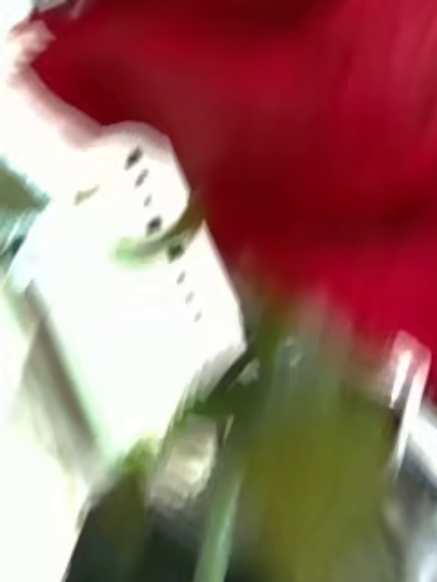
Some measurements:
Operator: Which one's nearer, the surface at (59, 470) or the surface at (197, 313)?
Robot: surface at (59, 470)
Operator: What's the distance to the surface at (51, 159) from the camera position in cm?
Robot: 73.5
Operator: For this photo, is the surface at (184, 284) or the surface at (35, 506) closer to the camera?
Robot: surface at (35, 506)
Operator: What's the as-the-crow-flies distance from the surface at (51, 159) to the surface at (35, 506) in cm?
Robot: 36.5
